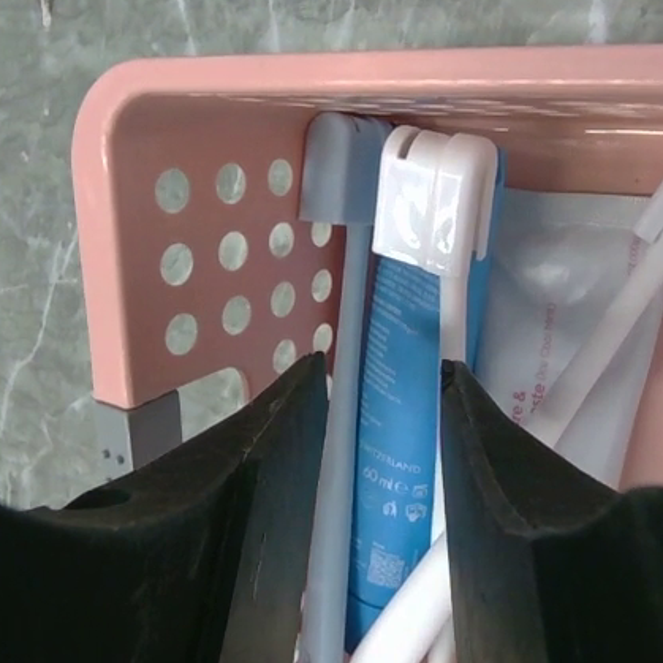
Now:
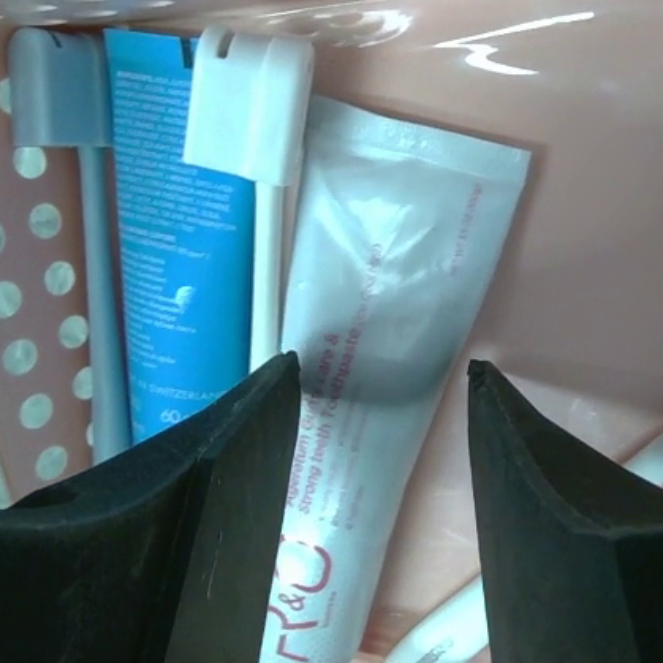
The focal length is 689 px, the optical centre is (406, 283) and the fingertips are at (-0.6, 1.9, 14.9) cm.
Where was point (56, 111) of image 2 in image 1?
[348, 190]
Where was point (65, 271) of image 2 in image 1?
[327, 333]
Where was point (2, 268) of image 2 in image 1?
[288, 327]
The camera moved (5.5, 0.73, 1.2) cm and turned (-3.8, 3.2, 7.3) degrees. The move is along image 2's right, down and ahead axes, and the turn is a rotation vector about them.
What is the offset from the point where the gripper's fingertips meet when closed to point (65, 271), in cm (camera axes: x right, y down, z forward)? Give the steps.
Same point in image 1: (327, 333)
Lens distortion: small
With the camera's turn undone = (327, 333) rotated by (3.8, -3.2, -7.3) degrees = (292, 300)
Disparity in x = 292 − 65 = 227 px
Pixels from centre = 292 − 406 = -114 px
Depth = (focal length × move right − pixels from centre × move ahead) ÷ disparity = (689 × 5.5 − (-114) × 1.2) ÷ 227 = (3789.5 − (-136.8)) ÷ 227 = 3926.3 ÷ 227 = 17.3 cm
Right of the camera = (x − centre x) × depth ÷ focal length = (65 − 406) × 17.3 ÷ 689 = -8.6 cm
Down from the camera = (y − centre y) × depth ÷ focal length = (271 − 283) × 17.3 ÷ 689 = -0.3 cm
From the fingertips = (right, down, depth) − fingertips = (-8.6, -0.3, 17.3) − (-0.6, 1.9, 14.9) = (-8.0, -2.2, 2.4) cm
Is that point where the fingertips would close? no
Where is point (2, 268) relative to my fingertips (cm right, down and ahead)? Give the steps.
Same point in image 1: (288, 327)
Lens distortion: small
With the camera's turn undone = (288, 327) rotated by (3.8, -3.2, -7.3) degrees = (252, 299)
Disparity in x = 252 − 2 = 250 px
Pixels from centre = 252 − 406 = -154 px
Depth = (focal length × move right − pixels from centre × move ahead) ÷ disparity = (689 × 5.5 − (-154) × 1.2) ÷ 250 = (3789.5 − (-184.8)) ÷ 250 = 3974.3 ÷ 250 = 15.9 cm
Right of the camera = (x − centre x) × depth ÷ focal length = (2 − 406) × 15.9 ÷ 689 = -9.3 cm
Down from the camera = (y − centre y) × depth ÷ focal length = (268 − 283) × 15.9 ÷ 689 = -0.3 cm
From the fingertips = (right, down, depth) − fingertips = (-9.3, -0.3, 15.9) − (-0.6, 1.9, 14.9) = (-8.7, -2.2, 1.0) cm
Is that point where the fingertips would close? no
